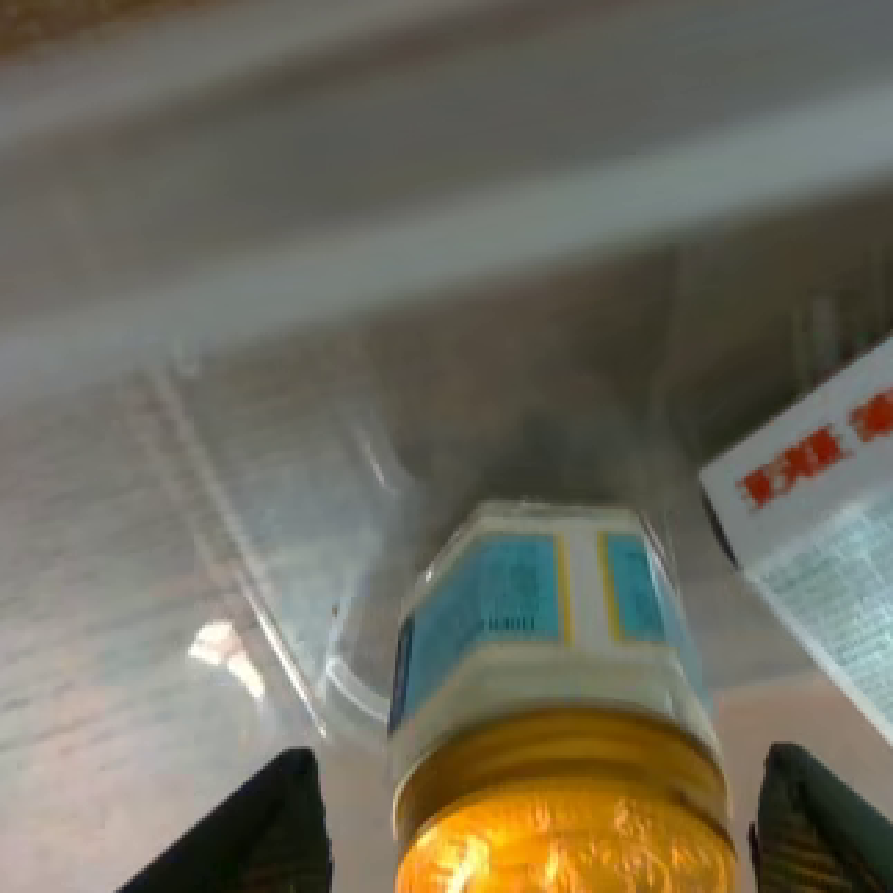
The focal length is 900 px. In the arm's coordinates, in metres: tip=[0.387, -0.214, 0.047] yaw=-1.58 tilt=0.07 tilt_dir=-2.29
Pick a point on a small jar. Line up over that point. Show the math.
Small jar: at (568, 861)
Where the gripper would land: (539, 794)
Offset right in the picture ≈ 0.003 m
Offset up in the picture ≈ -0.004 m
Picture right, in the arm's axes = (cos(yaw), sin(yaw)) = (cos(-1.58), sin(-1.58)) = (-0.009, -1.000)
Picture up, in the arm's axes = (-sin(yaw), cos(yaw)) = (1.000, -0.009)
Move = offset right * picture right + offset up * picture up = 0.003 * (-0.009, -1.000) + (-0.004) * (1.000, -0.009) = (-0.004, -0.003) m
Target = tip + move = (0.387, -0.214) + (-0.004, -0.003) = (0.383, -0.217) m
Distance to move = sqrt((-0.004)^2 + (-0.003)^2) = 0.005 m
Lined up to begin with (within 0.02 m)? 0.005 < 0.02, so yes
